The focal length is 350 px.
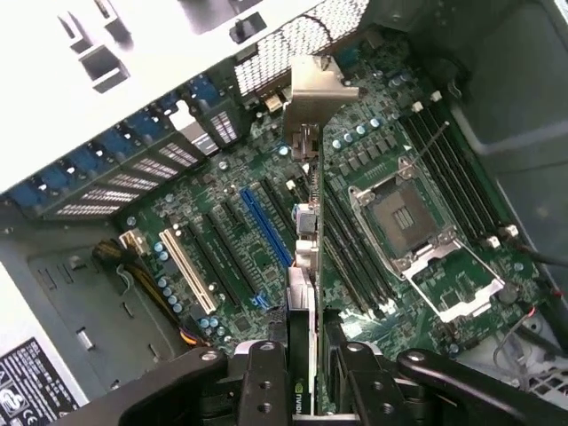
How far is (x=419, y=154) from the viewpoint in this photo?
31.0 centimetres

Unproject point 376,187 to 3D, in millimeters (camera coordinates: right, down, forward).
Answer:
(88, -28, 329)

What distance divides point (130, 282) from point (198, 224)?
7.8cm

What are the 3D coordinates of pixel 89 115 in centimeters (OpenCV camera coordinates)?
(-9.8, -5.2, 17.6)

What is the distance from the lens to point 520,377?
0.35 m

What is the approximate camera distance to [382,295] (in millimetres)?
329

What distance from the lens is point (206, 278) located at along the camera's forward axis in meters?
0.33

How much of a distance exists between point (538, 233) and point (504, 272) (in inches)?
1.88

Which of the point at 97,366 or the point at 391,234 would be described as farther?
the point at 391,234

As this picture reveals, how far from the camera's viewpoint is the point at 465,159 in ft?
1.08

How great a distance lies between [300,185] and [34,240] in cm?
20.5

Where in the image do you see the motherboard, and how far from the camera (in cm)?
[222, 181], 32.7 cm

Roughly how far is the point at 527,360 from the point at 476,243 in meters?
0.15

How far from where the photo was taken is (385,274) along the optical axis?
0.33 m

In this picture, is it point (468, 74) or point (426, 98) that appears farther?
point (426, 98)

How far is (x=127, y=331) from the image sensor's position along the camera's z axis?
25.5cm

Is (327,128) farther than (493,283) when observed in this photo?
Yes

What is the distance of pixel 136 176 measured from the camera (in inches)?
10.04
